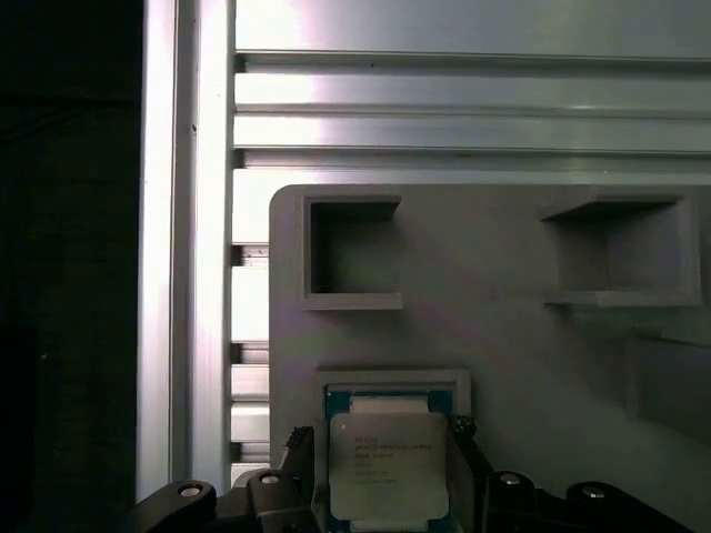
Now find how far the spot at pixel column 401, row 469 is from the spot at pixel column 119, row 46.
A) 64.8cm
B) 118.4cm
Answer: B)
Quick one: the spot at pixel column 119, row 46 or the spot at pixel column 232, row 258, which is farther out from the camera?
A) the spot at pixel column 232, row 258
B) the spot at pixel column 119, row 46
Answer: B)
Is the spot at pixel column 401, row 469 more than 30cm from where the picture was taken?
A) Yes
B) No
Answer: B)
